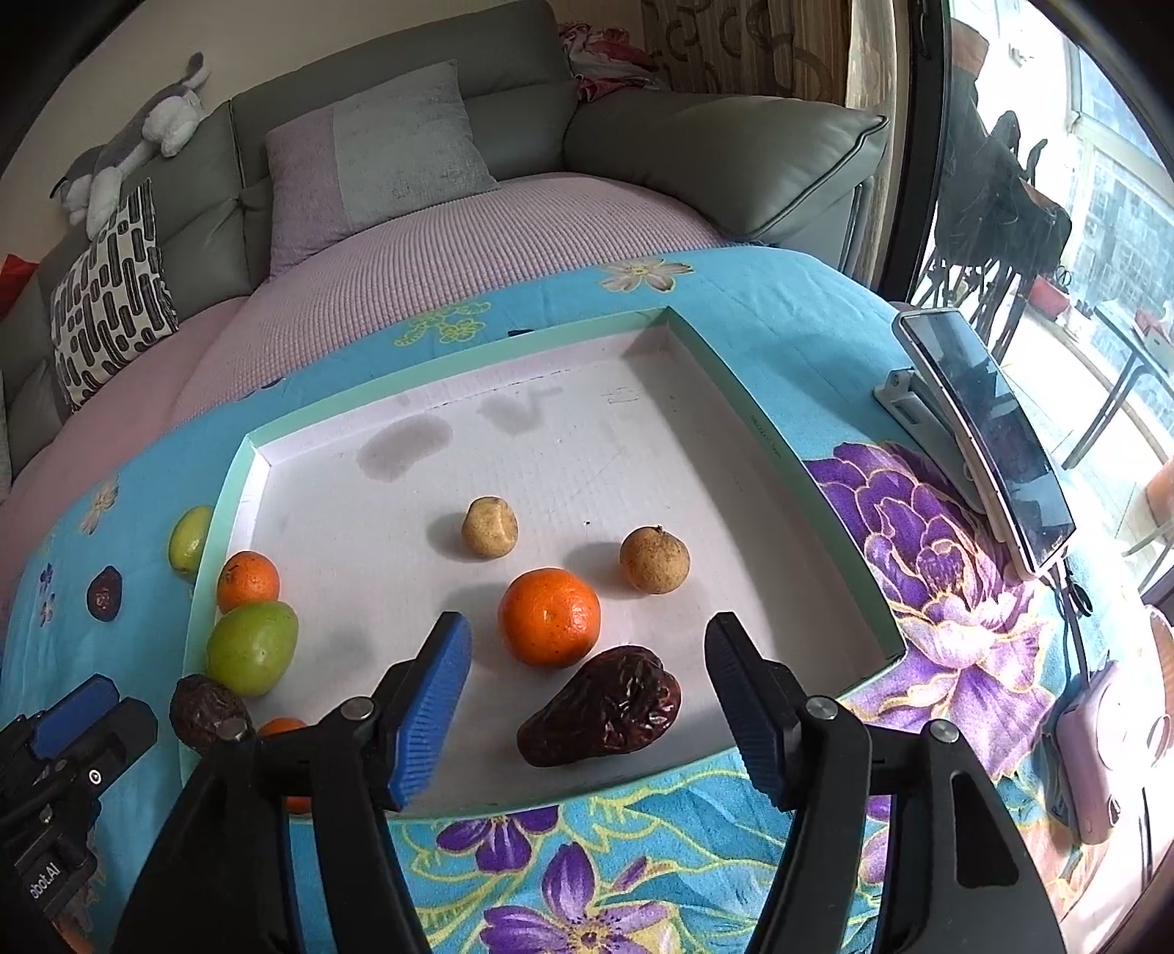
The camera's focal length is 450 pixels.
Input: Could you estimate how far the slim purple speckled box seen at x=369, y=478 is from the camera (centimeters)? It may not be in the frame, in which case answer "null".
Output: null
Input: Can the camera see the tray right now?
Output: yes
Input: Give the pixel coordinates of a dark date. It may not be in the frame, in which case answer "null".
Output: x=602, y=706
Input: At which pixel can you see an orange, and how far away, in centimeters? It may not be in the frame, in which case answer "null".
Output: x=549, y=616, 14.3 centimeters
Input: Locate a stand and estimate the distance from the camera (centimeters). It may not be in the frame, in which case answer "null".
Output: x=932, y=431, 20.9 centimeters
